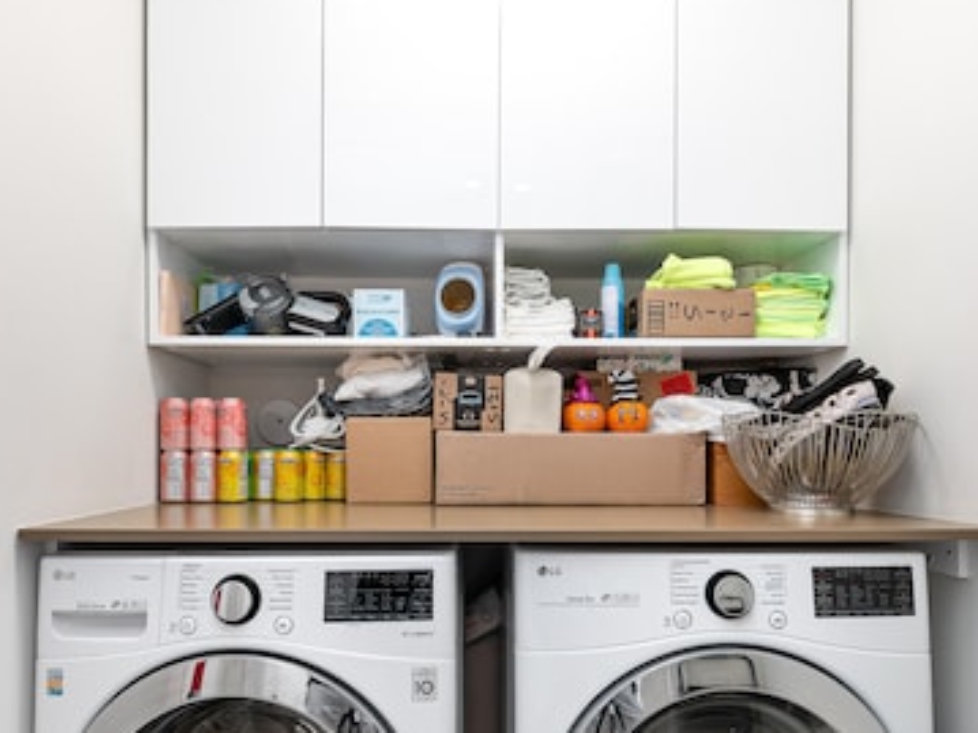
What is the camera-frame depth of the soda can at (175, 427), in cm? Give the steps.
Edge pixels: (173, 397), (173, 450)
Real size parallel to the image plane ≈ 13.3 cm
Apparent size = 450 - 397 = 53 px
Focal length ≈ 710 px
Distance = focal length * real size / apparent size = 710 * 13.3 / 53 = 178.2 cm
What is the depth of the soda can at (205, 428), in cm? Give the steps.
Edge pixels: (203, 397), (202, 451)
Real size parallel to the image plane ≈ 13.5 cm
Apparent size = sqrt((203 - 202)^2 + (451 - 397)^2) = 54 px
Distance = focal length * real size / apparent size = 710 * 13.5 / 54 = 177.5 cm
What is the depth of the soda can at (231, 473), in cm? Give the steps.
Edge pixels: (233, 450), (233, 503)
Real size parallel to the image plane ≈ 13.5 cm
Apparent size = 503 - 450 = 53 px
Distance = focal length * real size / apparent size = 710 * 13.5 / 53 = 180.8 cm
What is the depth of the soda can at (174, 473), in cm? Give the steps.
Edge pixels: (172, 450), (172, 503)
Real size parallel to the image plane ≈ 13.0 cm
Apparent size = 503 - 450 = 53 px
Distance = focal length * real size / apparent size = 710 * 13.0 / 53 = 174.2 cm
